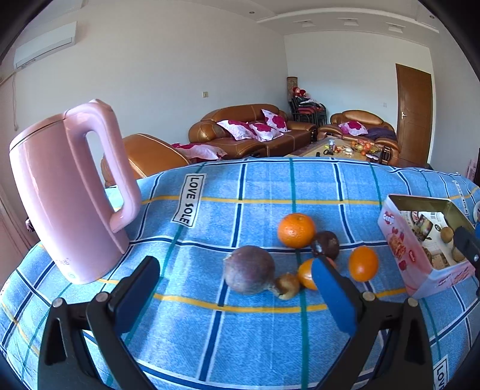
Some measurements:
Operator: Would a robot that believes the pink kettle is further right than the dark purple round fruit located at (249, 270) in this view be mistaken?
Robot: yes
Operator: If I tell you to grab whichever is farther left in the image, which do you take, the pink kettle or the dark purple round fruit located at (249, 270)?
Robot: the pink kettle
